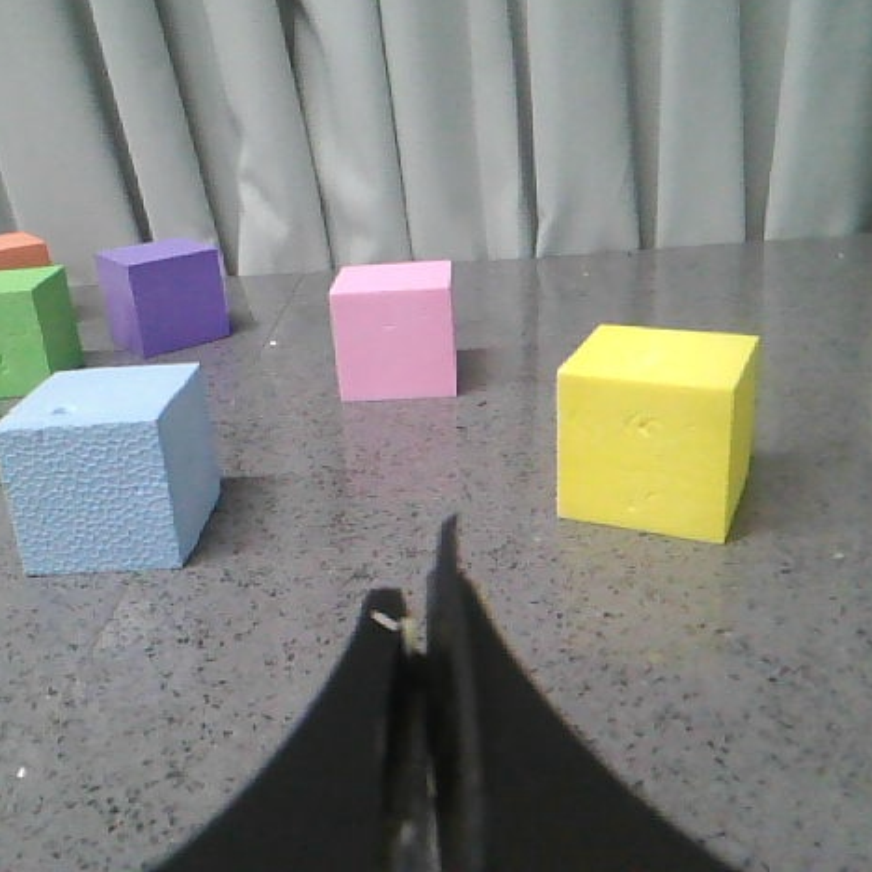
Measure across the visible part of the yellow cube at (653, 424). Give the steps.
True size ≈ 8.1 cm
Edges: (646, 532), (661, 328)
Size in pixels = √((661 - 646)² + (532 - 328)²) = 205 px
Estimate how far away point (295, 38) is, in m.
0.725
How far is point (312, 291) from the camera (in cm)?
71.3
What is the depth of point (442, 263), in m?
0.506
